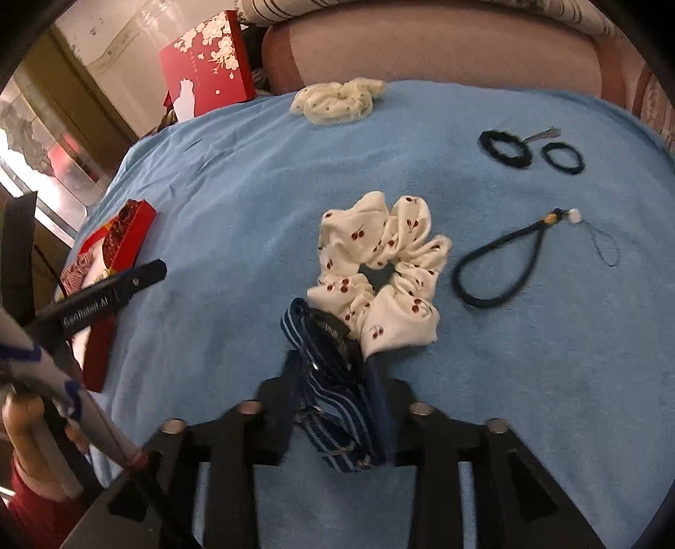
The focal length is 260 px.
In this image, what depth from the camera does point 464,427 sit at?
0.216ft

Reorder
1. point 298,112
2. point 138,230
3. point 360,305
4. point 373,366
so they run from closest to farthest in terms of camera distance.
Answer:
point 373,366 < point 360,305 < point 138,230 < point 298,112

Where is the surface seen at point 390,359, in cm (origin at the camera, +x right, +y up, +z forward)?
(3.2, -3.8, 13.8)

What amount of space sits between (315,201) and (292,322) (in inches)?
4.86

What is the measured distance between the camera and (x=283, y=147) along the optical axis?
10.44 inches

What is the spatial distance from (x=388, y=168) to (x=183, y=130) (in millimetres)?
517

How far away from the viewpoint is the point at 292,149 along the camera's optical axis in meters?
0.259

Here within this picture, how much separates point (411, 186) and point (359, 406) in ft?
0.538

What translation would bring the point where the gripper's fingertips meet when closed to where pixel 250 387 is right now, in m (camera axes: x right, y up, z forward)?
(-0.054, -0.024, 0.021)

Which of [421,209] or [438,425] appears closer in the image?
[438,425]

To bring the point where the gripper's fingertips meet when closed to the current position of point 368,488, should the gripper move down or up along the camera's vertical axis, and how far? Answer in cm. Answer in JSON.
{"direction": "down", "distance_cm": 6.7}

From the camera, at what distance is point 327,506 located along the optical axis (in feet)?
0.342

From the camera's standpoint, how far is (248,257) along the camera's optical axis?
20.1 centimetres

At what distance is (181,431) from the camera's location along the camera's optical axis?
0.198ft

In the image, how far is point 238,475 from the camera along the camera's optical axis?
0.048 metres

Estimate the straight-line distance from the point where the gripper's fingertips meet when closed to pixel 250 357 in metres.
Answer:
0.064

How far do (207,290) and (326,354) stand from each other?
0.137 metres

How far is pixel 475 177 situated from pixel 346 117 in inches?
6.95

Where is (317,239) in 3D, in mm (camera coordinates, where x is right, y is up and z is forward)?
(-12, 39, 190)

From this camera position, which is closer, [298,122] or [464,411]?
[464,411]

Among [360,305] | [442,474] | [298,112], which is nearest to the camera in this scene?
[442,474]

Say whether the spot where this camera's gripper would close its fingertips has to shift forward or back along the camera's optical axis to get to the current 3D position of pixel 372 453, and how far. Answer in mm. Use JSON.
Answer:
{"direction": "back", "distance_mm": 30}

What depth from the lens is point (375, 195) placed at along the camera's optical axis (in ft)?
0.419

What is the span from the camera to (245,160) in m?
0.284

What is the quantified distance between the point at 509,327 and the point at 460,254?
0.057 m

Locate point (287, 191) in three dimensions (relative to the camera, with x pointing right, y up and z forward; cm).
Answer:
(-4.2, 9.3, 22.5)
